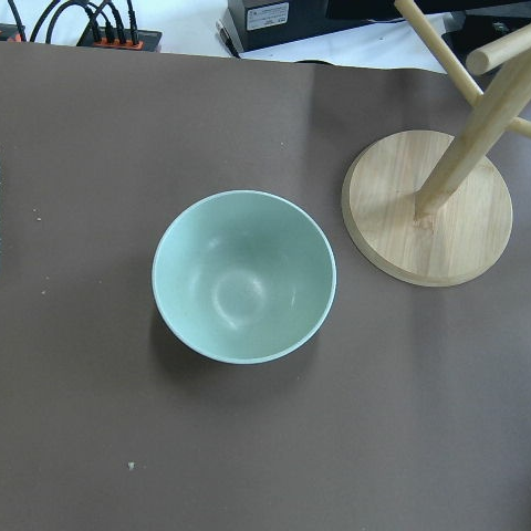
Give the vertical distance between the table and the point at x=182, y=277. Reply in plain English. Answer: It's 2.9cm up.
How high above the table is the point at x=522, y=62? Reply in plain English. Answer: It's 18.9cm up.
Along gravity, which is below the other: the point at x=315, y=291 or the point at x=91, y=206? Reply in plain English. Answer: It's the point at x=91, y=206.
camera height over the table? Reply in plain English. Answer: It's 40.7cm up.
